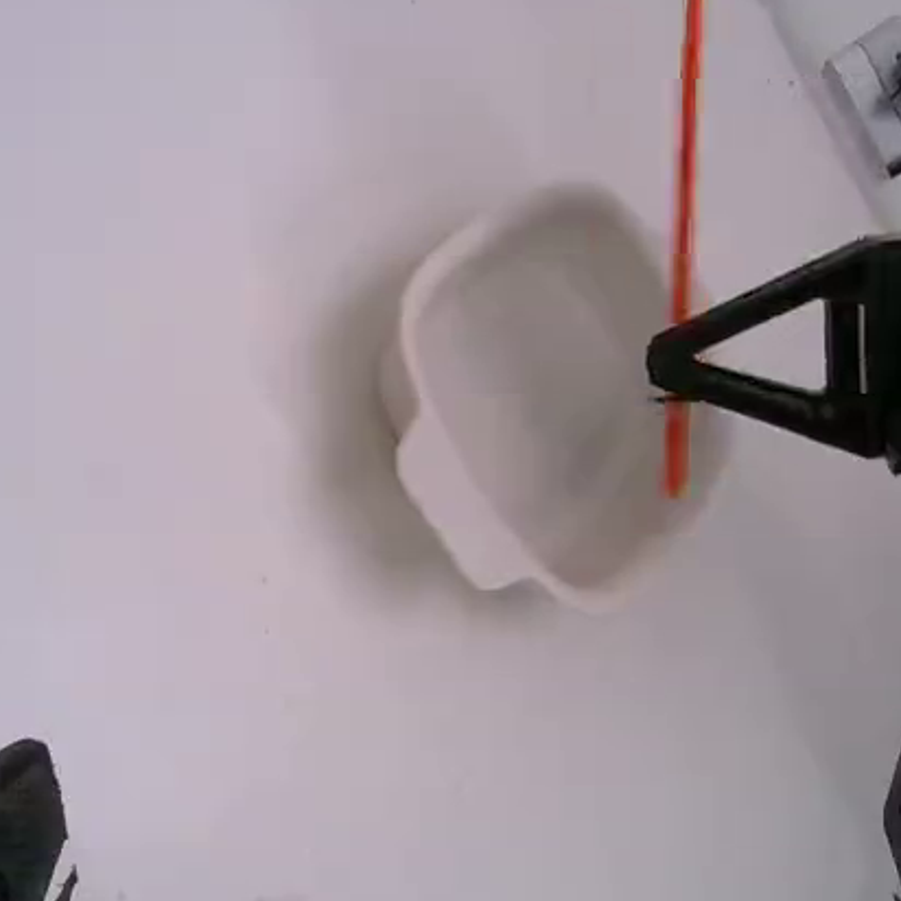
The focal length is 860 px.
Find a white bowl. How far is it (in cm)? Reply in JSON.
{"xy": [525, 410], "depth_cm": 36.4}
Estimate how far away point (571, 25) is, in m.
0.507
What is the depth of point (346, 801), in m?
0.254
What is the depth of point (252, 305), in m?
0.286
